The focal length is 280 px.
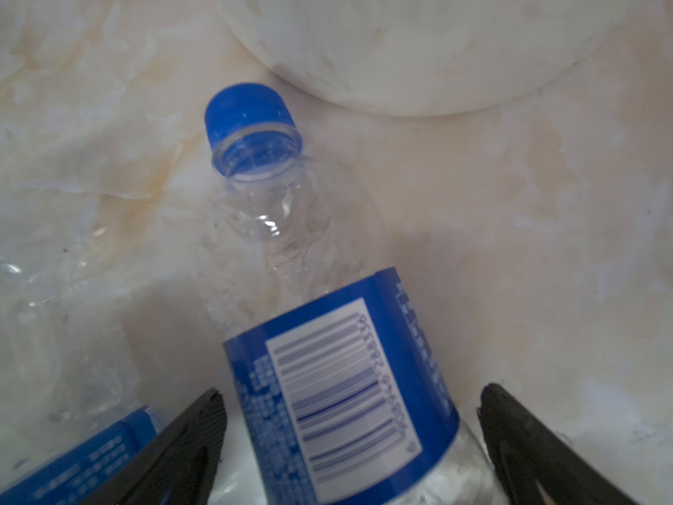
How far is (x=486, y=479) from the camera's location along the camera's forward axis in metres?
0.109

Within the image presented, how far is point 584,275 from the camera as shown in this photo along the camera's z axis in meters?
0.108

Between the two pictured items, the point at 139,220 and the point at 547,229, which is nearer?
the point at 547,229

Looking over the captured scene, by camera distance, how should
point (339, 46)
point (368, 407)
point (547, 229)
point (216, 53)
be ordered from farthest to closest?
point (216, 53), point (547, 229), point (339, 46), point (368, 407)

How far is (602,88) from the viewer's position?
0.363 ft

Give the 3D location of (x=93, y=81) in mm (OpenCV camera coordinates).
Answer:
(-117, -77, 141)

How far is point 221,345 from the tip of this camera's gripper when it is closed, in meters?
0.064

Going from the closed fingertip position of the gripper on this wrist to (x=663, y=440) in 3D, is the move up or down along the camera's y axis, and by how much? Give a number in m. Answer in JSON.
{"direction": "down", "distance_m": 0.018}

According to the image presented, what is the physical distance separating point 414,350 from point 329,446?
0.089ft

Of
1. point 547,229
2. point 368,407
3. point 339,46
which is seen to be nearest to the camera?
point 368,407

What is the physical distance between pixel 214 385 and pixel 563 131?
0.588ft

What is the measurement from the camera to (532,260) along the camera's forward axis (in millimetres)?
111

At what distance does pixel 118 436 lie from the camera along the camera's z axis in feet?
0.309

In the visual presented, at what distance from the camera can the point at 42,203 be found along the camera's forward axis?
0.140 meters

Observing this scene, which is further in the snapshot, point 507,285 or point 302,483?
point 507,285

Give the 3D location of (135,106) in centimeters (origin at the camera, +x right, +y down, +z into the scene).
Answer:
(-9.4, -6.5, 13.8)

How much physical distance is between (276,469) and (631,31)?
0.199 meters

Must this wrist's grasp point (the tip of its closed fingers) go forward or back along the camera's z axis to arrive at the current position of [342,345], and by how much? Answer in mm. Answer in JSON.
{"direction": "back", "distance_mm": 32}

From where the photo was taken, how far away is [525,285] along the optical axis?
0.111m

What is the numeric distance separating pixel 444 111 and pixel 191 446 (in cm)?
13.9

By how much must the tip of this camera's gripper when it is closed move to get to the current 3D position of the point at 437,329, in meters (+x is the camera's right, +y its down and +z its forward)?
(0.035, -0.018, 0.018)

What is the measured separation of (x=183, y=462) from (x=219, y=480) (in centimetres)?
6.0

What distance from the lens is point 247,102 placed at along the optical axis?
0.310 ft

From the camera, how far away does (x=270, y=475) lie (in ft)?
0.225

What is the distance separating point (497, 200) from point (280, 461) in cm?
11.4

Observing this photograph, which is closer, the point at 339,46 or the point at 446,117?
the point at 339,46

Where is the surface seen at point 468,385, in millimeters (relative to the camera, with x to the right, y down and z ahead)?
(53, 50, 112)
